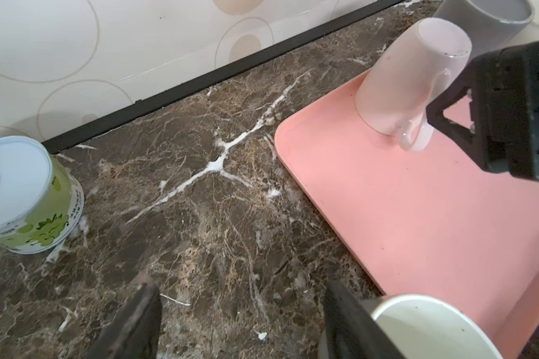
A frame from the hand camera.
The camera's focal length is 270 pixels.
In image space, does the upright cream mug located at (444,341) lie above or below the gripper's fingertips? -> below
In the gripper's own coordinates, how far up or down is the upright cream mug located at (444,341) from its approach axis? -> down by 8.4 cm
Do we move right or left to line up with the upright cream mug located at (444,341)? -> right
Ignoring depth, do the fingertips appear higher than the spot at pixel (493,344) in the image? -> yes
